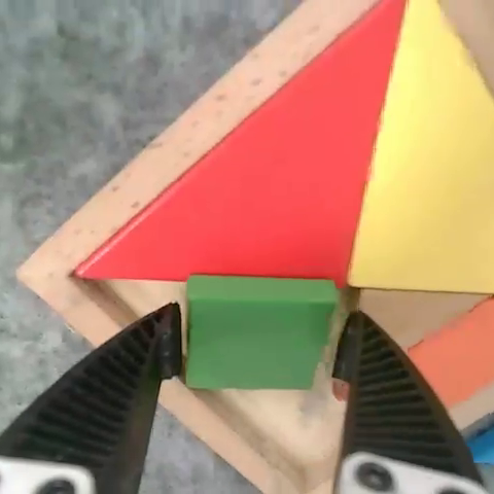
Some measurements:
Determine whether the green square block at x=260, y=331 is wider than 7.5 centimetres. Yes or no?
no
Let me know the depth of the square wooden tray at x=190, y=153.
10.8 centimetres
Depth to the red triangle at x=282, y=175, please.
10.8 centimetres
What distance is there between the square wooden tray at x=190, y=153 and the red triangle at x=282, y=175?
2.2 centimetres
